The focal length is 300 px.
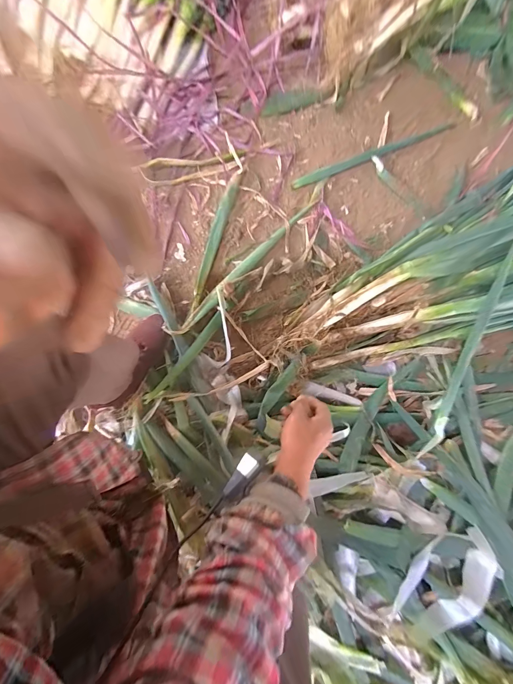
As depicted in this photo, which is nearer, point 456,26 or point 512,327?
point 512,327

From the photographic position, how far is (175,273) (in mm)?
733

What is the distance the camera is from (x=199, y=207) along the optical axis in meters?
0.75

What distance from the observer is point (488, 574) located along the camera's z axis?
0.51 metres

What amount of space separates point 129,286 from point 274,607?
2.217 ft

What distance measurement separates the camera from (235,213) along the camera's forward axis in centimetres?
75.3

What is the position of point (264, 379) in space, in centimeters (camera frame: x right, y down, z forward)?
(1.8, 8.6, 68.5)

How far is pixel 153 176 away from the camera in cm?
76.2

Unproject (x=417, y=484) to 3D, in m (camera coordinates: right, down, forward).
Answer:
(0.320, 0.282, 0.590)

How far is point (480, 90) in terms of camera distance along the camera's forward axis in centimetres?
85.6

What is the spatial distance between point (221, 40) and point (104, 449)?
1.18 meters

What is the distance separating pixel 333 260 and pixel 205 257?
32.1cm

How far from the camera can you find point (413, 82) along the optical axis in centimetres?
83.1

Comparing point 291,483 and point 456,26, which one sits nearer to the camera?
point 291,483

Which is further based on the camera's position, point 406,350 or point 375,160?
point 375,160

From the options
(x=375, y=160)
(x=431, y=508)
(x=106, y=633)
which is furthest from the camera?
(x=375, y=160)

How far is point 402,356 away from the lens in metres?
0.71

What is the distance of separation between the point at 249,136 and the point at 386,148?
367mm

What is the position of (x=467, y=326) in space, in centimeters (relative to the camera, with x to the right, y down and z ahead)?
(49.8, -3.6, 70.3)

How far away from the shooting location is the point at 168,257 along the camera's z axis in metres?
0.74

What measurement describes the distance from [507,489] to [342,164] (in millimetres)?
857

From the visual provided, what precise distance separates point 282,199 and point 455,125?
54.0 cm

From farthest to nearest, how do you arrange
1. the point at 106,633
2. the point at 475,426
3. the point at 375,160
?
the point at 375,160 > the point at 475,426 > the point at 106,633
